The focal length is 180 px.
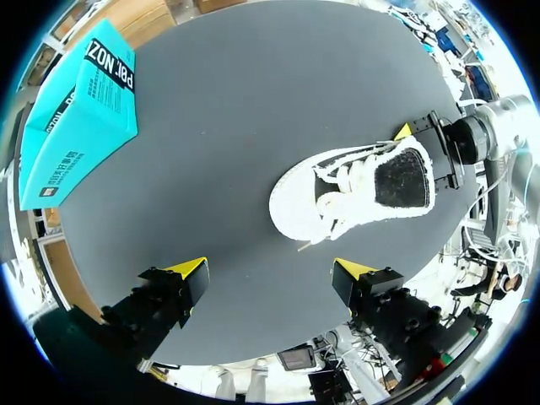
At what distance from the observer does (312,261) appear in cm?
24.1

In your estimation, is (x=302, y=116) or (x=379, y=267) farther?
(x=379, y=267)

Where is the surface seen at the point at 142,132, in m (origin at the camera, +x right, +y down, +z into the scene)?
(-0.204, -0.105, 0.212)

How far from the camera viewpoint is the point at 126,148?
0.21 metres

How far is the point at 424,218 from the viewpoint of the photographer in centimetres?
25.8

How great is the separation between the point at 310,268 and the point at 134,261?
0.941 feet

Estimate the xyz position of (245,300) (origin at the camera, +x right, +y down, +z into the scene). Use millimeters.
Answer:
(-40, 155, 236)

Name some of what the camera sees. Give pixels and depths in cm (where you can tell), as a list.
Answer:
- shoebox (72, 118)
- shoe (363, 190): 15.1 cm

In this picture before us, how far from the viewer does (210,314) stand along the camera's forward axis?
0.23 m

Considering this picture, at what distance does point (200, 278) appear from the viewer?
0.306 ft

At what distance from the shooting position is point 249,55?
219 mm

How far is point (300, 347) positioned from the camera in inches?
27.95

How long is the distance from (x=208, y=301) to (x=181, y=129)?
10.28 inches

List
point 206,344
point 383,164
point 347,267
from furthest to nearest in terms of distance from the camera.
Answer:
point 206,344, point 383,164, point 347,267

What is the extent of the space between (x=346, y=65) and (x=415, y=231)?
33.5cm

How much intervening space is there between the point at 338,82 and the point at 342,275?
282 mm

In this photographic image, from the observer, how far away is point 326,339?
845mm

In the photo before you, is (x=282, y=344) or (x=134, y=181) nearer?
(x=134, y=181)
